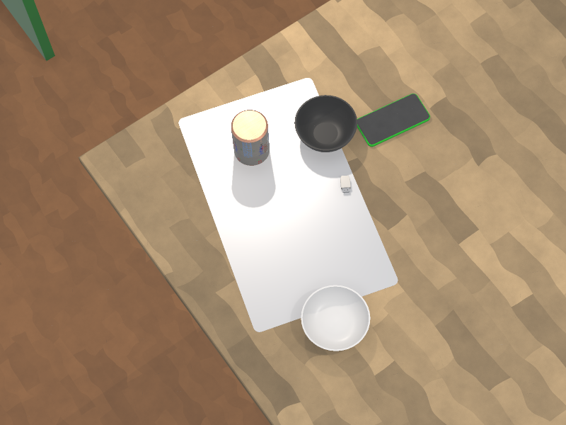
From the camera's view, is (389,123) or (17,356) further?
(17,356)

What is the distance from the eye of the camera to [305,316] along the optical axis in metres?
2.183

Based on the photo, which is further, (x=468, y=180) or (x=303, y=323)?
(x=468, y=180)

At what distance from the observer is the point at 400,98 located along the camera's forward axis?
2.388 m

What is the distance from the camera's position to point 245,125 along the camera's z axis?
7.393ft

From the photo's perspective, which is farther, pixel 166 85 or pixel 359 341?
pixel 166 85

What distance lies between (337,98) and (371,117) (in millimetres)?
86

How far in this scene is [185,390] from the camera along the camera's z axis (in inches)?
120.74

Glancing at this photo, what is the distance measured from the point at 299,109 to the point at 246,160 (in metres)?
0.152

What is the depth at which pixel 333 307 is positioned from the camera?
2.207m

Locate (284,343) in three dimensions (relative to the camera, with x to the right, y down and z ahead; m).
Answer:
(0.002, 0.250, 2.184)

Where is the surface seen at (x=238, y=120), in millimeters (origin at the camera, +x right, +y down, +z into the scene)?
(-88, -183, 2259)

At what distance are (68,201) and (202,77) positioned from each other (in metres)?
0.558

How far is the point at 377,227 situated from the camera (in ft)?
7.474

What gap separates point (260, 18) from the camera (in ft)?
11.636

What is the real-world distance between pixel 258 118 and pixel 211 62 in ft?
4.158

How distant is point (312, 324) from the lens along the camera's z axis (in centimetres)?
218.8
